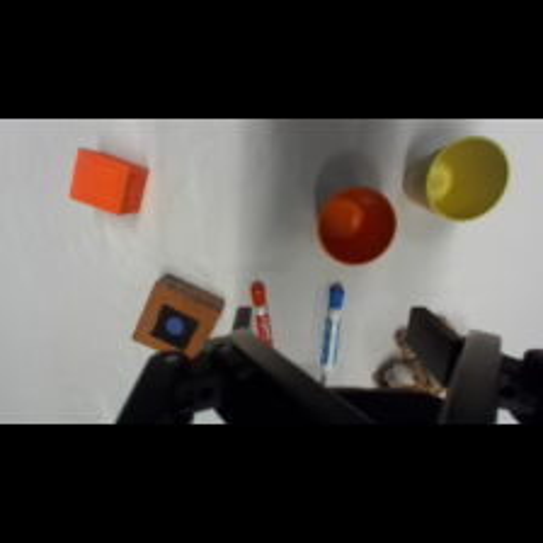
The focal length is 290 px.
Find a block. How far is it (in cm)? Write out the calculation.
Location: (103, 183)
Edge pixels: (100, 206), (116, 158)
Span in pixels = √((116 − 100)² + (206 − 158)²) = 51 px
Real span ≈ 5.5 cm
Depth = focal length × real span / span in pixels = 290 × 5.5 / 51 = 31.3 cm
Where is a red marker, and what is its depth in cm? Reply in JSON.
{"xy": [258, 292], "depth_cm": 38.7}
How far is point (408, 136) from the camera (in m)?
0.348
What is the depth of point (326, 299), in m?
0.403
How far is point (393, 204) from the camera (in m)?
0.369
